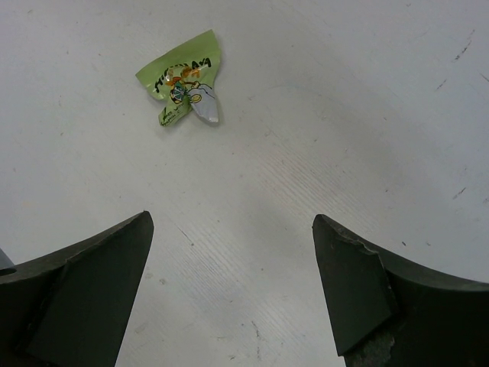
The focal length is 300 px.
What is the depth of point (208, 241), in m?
0.294
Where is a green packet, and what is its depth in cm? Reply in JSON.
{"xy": [180, 76], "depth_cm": 27.2}
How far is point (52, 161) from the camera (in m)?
0.315
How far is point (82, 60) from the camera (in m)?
0.318
